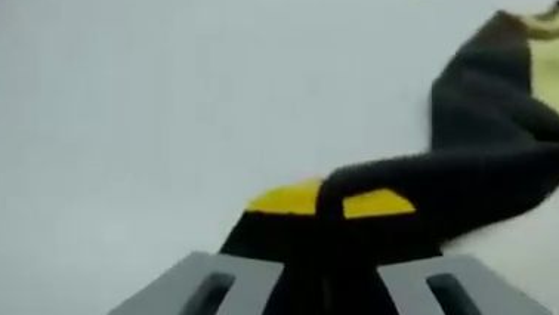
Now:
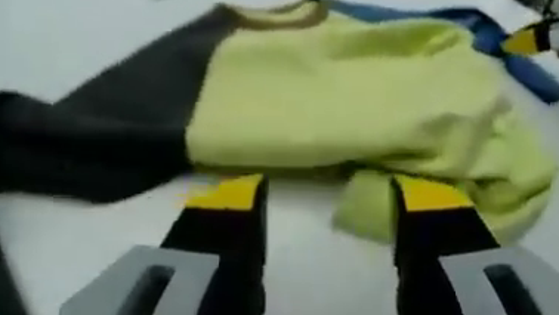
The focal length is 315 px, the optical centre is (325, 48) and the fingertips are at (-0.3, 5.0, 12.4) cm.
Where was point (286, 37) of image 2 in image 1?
out of view
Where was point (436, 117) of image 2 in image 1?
out of view
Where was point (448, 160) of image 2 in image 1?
out of view
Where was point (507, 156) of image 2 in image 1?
out of view
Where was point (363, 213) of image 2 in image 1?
out of view
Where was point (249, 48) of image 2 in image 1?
[550, 59]
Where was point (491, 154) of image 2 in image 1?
out of view
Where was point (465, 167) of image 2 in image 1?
out of view
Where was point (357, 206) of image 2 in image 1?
out of view
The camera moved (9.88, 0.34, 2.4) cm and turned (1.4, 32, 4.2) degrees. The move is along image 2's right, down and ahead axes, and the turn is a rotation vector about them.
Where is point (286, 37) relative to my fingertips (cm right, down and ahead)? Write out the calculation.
Match in image 1: out of view, so can't triangulate
Depth ≈ 28.2 cm
Right of the camera = (x − centre x) × depth / focal length = (286 − 325) × 28.2 / 315 = -3.5 cm
Down from the camera = (y − centre y) × depth / focal length = (37 − 48) × 28.2 / 315 = -1.0 cm
Offset = (right, down, depth) − fingertips = (-3.5, -1.0, 28.2) − (-0.3, 5.0, 12.4) = (-3.2, -6.0, 15.8) cm
Would closing now pinch that exact spot? no
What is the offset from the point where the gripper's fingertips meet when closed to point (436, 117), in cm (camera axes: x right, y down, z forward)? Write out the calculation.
Match in image 1: out of view, so can't triangulate
Depth ≈ 16.8 cm
Right of the camera ≈ 6.3 cm
Down from the camera ≈ 3.9 cm
Offset = (right, down, depth) − fingertips = (6.3, 3.9, 16.8) − (-0.3, 5.0, 12.4) = (6.6, -1.1, 4.4) cm
Would closing now pinch that exact spot? no
